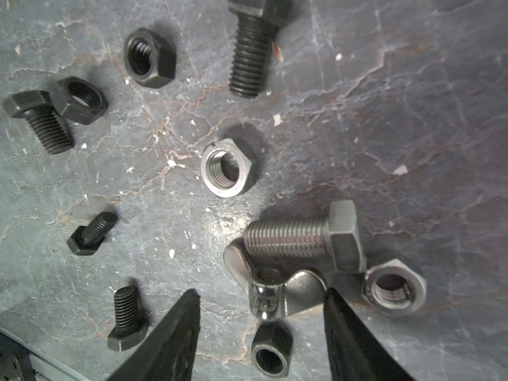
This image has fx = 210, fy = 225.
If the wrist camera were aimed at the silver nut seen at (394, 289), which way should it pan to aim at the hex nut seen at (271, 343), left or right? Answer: left
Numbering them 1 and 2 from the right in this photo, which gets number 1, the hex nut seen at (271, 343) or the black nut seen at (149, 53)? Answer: the hex nut
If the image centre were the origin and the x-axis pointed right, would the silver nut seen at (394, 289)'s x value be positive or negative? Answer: positive
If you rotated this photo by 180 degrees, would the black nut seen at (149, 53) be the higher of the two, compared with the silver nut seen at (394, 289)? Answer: no
